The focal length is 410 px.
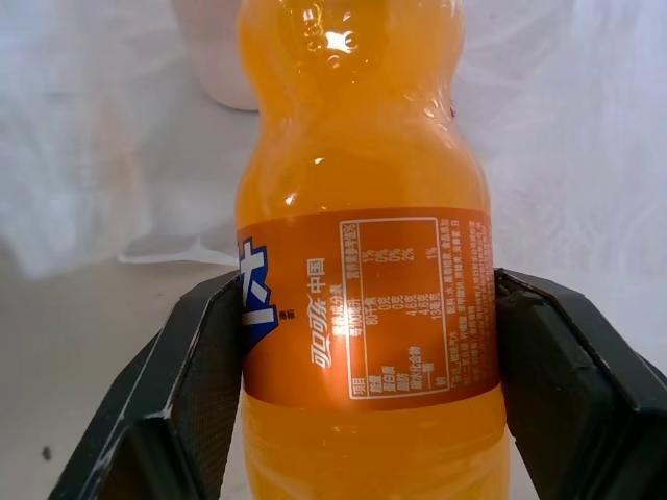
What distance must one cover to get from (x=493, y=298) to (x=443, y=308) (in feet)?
0.053

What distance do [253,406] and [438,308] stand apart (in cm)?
4.1

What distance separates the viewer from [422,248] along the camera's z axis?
73 mm

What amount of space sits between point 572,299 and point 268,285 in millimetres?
54

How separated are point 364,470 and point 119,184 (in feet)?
0.568

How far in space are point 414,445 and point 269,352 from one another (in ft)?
0.100

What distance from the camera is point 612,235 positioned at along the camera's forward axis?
7.24 inches

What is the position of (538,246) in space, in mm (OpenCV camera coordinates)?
(93, -2, 182)

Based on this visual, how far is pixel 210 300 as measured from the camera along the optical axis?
7.7cm

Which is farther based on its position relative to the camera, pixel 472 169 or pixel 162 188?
pixel 162 188

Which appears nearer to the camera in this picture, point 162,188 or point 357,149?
point 357,149

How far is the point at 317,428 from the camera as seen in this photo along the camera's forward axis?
0.073 meters

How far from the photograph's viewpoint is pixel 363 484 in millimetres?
72

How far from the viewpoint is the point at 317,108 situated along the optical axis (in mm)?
84

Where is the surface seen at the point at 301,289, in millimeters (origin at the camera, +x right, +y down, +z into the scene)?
(-5, 7, 75)

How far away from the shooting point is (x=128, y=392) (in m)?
0.060

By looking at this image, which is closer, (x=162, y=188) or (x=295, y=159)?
(x=295, y=159)

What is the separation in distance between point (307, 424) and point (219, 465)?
18 millimetres

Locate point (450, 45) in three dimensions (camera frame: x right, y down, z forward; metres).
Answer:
(0.028, -0.048, 0.095)

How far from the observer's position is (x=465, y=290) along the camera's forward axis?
7.6 centimetres

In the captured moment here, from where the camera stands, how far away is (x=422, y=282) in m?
0.072
